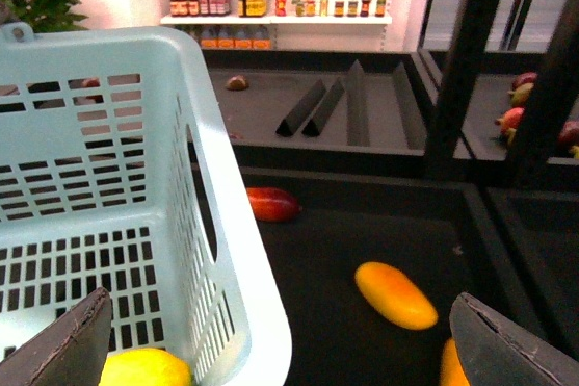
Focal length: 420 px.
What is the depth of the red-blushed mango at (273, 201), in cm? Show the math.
Real size ~ 5.6 cm
Edges: (273, 187), (273, 222)
Apparent size = 222 - 187 = 35 px
Distance from the camera = focal length * real size / apparent size = 420 * 5.6 / 35 = 67.2 cm
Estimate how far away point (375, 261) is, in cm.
66.3
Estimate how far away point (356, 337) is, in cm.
54.3
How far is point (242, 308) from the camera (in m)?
0.195
